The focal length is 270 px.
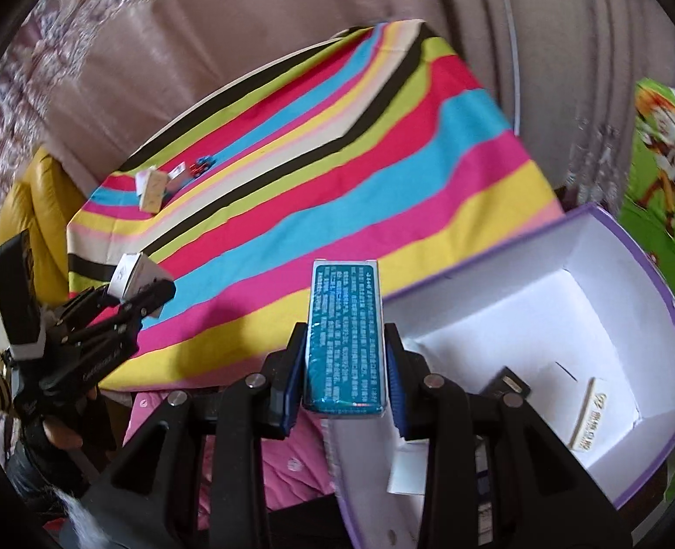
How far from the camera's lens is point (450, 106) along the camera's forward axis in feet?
0.729

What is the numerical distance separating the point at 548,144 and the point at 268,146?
841 mm

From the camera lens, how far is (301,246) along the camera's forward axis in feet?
0.904

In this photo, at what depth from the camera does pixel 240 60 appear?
46.6 centimetres

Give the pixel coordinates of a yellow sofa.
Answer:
(32, 207)

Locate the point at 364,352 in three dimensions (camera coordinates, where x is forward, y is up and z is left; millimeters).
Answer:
(99, -30, -10)

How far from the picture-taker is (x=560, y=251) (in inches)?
8.36

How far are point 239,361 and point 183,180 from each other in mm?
518

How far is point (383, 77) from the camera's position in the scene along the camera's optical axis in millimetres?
328

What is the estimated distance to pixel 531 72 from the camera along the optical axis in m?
0.389

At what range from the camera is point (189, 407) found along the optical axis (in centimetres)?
6.6

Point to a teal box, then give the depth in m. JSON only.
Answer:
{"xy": [345, 333], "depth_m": 0.104}

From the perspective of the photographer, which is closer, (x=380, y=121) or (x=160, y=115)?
(x=380, y=121)

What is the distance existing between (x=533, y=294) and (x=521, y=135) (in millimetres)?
599

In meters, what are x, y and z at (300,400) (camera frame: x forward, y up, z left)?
(0.087, -0.045, 0.013)

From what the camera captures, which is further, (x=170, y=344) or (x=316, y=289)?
(x=170, y=344)

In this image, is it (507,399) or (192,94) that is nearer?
(507,399)

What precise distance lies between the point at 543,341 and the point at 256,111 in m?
0.702

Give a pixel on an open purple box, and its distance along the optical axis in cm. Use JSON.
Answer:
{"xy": [560, 320], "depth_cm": 22.1}

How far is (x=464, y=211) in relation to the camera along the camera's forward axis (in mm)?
204
